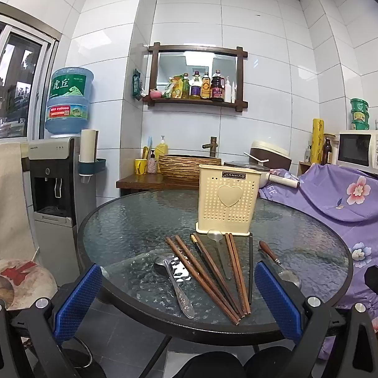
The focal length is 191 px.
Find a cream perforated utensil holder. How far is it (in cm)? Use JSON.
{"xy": [227, 203], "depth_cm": 42.3}
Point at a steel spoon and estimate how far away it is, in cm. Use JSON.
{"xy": [171, 277], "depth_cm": 28.7}
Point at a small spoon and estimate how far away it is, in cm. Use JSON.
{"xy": [218, 244], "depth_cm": 39.3}
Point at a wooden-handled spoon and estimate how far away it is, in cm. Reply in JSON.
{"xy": [268, 250], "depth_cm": 35.6}
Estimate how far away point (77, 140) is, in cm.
81.4
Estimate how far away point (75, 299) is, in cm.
7.4
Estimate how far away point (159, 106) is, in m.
1.31
